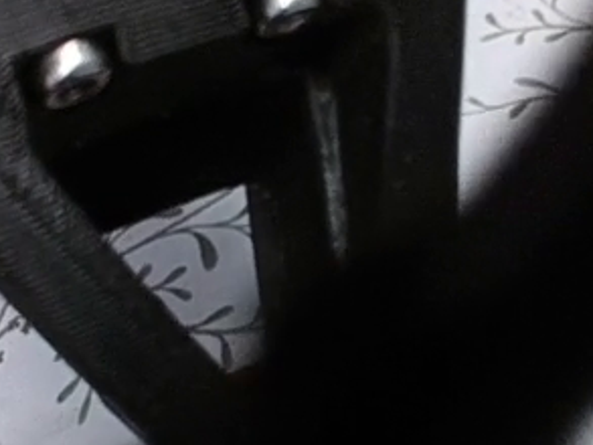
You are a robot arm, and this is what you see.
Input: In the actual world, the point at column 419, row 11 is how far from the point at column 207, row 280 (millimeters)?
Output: About 95 mm apart.
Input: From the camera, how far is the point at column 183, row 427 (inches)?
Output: It's about 2.5 in away.
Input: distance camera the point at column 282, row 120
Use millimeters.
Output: Looks like 86 mm.
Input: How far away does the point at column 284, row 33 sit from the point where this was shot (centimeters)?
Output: Approximately 6.6 cm.
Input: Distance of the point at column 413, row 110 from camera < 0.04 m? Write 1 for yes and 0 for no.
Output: 0
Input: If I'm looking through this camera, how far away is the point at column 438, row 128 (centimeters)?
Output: The point at column 438, row 128 sits about 7.3 cm away.
